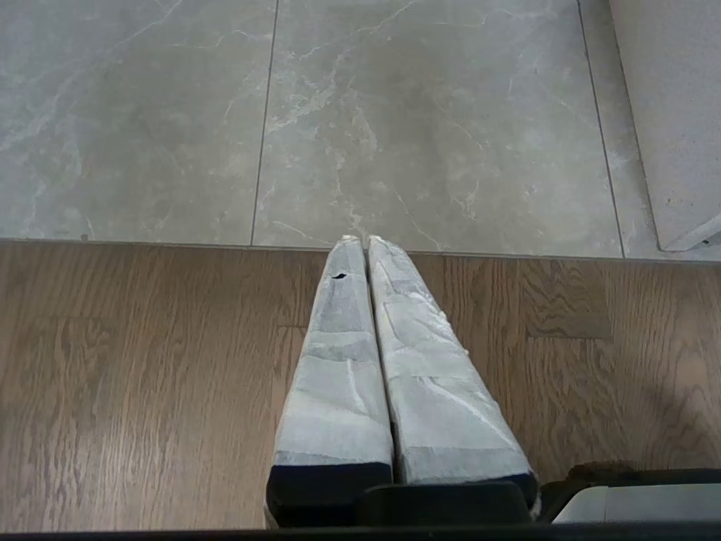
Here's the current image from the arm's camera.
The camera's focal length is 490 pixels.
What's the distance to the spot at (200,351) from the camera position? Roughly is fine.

approx. 0.73 m

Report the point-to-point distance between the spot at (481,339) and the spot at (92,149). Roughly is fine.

approx. 0.75 m

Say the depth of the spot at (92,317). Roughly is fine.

approx. 0.74 m

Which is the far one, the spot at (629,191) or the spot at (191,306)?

the spot at (629,191)

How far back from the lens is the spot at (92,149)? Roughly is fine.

approx. 0.85 m

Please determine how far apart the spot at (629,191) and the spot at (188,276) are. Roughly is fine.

approx. 0.76 m

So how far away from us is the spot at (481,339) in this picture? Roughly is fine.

approx. 0.77 m

